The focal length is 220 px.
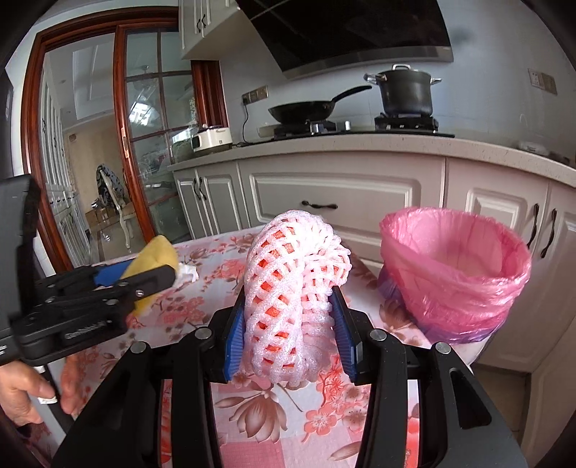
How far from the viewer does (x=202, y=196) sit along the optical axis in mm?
1153

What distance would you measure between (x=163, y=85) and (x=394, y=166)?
1.752 meters

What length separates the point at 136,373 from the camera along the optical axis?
50 mm

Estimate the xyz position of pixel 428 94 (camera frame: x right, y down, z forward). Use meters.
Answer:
(0.468, -0.482, 0.520)

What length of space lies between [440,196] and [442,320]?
364 millimetres

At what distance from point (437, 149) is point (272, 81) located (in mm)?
1240

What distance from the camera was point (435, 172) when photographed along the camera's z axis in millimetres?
423

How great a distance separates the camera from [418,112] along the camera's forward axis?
54.6 centimetres

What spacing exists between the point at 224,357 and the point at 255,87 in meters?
1.661

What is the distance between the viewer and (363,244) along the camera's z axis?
0.653 meters

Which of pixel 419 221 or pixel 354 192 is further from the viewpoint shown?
pixel 354 192

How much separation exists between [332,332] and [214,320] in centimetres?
5.9

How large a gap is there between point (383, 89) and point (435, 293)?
713mm

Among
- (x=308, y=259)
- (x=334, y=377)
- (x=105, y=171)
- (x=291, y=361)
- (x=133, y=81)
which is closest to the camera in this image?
(x=291, y=361)

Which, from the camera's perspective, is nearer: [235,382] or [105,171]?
[235,382]

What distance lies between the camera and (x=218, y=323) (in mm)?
87

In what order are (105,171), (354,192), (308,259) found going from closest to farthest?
(308,259) → (354,192) → (105,171)

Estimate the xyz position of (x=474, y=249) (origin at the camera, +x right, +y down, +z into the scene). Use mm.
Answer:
(351, 22, 314)

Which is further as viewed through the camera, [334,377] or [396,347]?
[334,377]

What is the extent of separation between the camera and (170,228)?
63.31 inches

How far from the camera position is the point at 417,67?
26.30 inches

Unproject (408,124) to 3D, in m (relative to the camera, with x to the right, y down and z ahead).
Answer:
(0.383, -0.365, 0.577)

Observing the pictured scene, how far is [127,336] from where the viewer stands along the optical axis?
0.251 metres
